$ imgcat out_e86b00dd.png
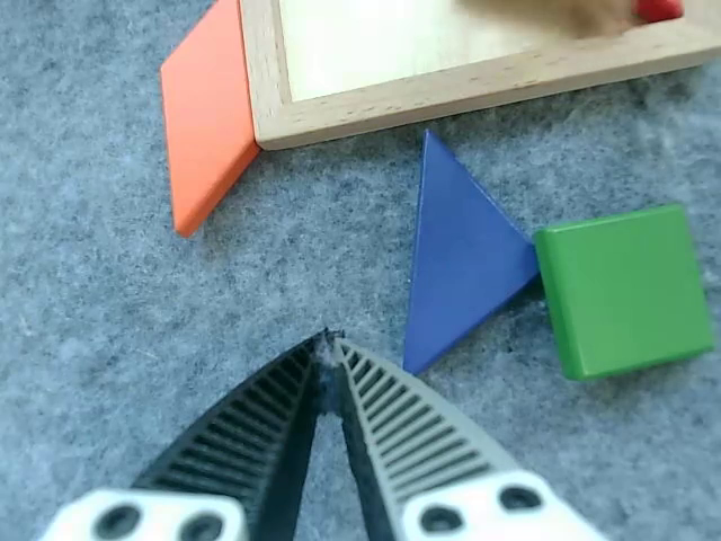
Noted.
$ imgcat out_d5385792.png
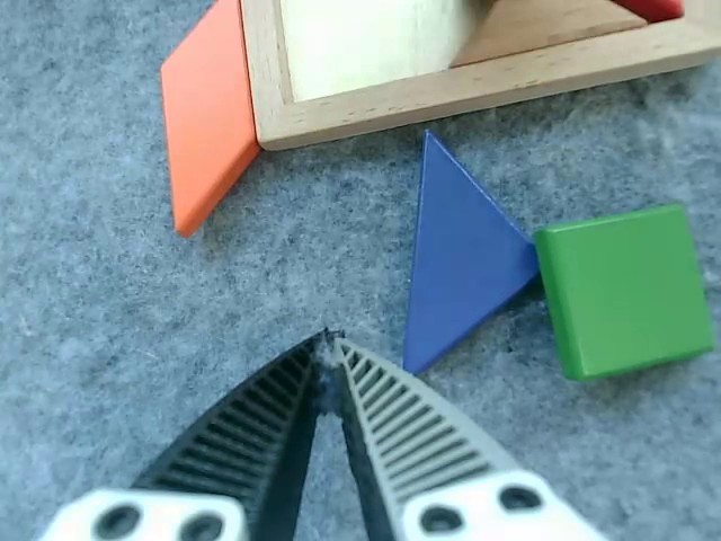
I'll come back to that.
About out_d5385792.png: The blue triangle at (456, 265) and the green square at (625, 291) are 1.5 inches apart.
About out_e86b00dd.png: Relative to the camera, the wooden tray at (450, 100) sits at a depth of 5.2 inches.
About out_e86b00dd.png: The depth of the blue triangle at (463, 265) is 4.9 inches.
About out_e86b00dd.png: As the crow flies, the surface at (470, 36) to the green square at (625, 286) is 3.0 inches.
